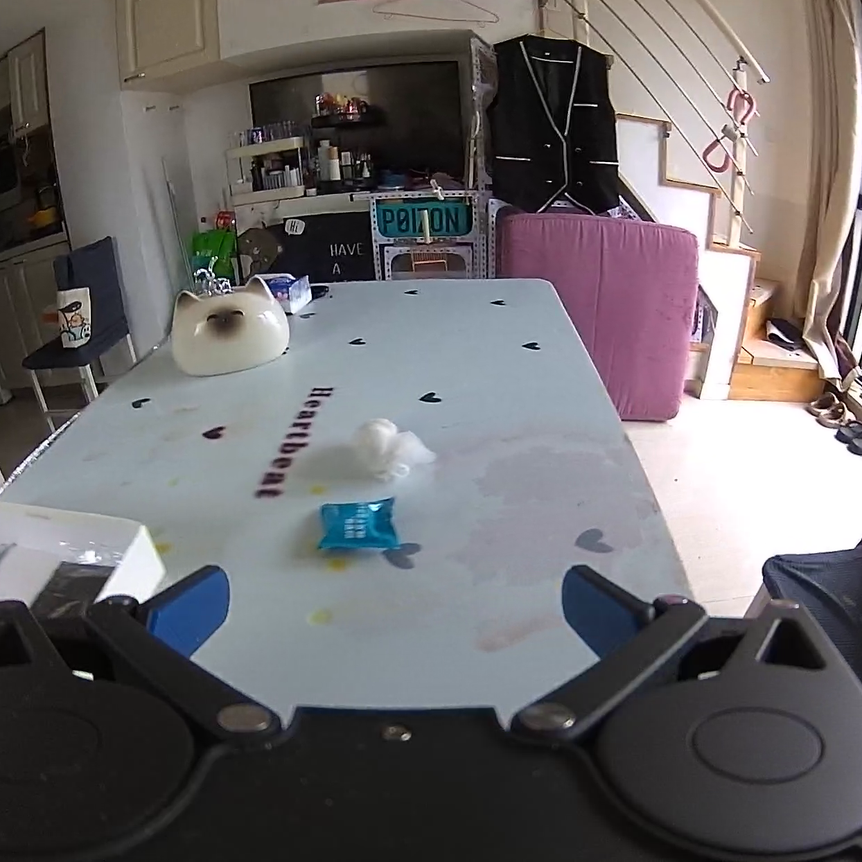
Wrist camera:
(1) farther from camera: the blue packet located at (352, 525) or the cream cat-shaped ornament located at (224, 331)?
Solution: cream cat-shaped ornament
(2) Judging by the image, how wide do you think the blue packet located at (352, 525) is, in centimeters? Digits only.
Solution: 5.4
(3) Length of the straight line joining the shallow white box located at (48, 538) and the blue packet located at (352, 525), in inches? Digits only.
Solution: 10.9
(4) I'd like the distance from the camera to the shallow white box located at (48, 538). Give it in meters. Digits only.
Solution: 0.377
